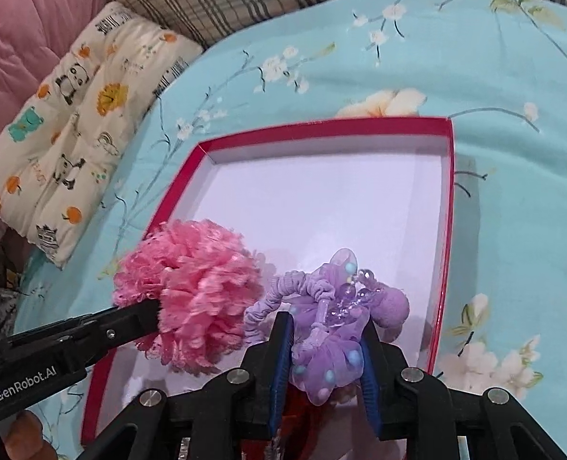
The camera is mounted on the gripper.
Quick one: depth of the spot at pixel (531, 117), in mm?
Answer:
about 137 millimetres
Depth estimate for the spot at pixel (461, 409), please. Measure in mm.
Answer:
about 58 millimetres
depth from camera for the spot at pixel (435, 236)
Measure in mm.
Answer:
about 141 millimetres
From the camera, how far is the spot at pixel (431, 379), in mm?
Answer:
about 69 millimetres
